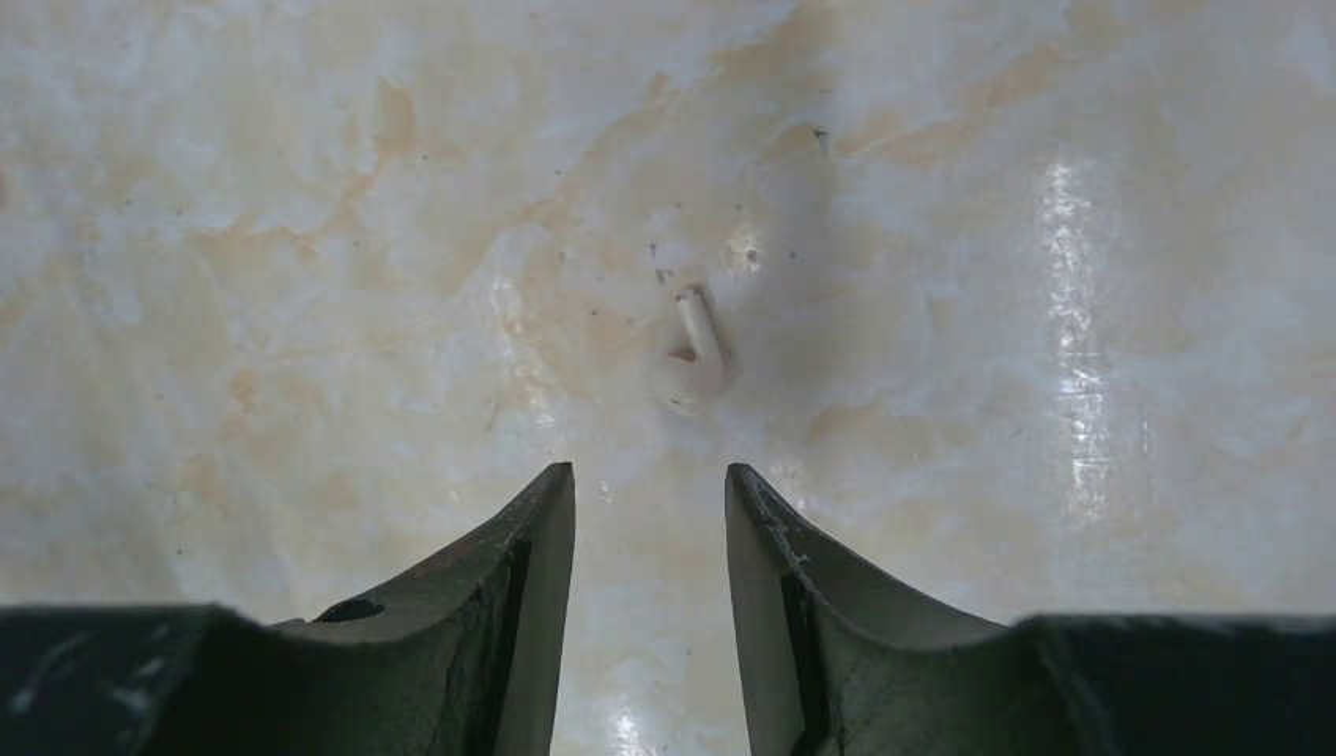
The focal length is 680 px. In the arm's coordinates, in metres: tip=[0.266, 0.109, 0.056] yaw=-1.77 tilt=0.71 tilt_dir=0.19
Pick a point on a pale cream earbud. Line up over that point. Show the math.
Pale cream earbud: at (689, 378)
Going straight down, the gripper lands at: (701, 424)
Gap right in the image ≈ -0.004 m
Gap up in the image ≈ 0.013 m
Image right, in the arm's axes = (cos(yaw), sin(yaw)) = (cos(-1.77), sin(-1.77)) = (-0.198, -0.980)
Image up, in the arm's axes = (-sin(yaw), cos(yaw)) = (0.980, -0.198)
Move = gap right × image right + gap up × image up = -0.004 × (-0.198, -0.980) + 0.013 × (0.980, -0.198) = (0.014, 0.001) m
Goal = tip + move = (0.266, 0.109) + (0.014, 0.001) = (0.280, 0.110) m
Distance to move = √(0.014² + 0.001²) = 0.014 m
Already lined up (within 0.02 m)? 0.014 < 0.02, so yes
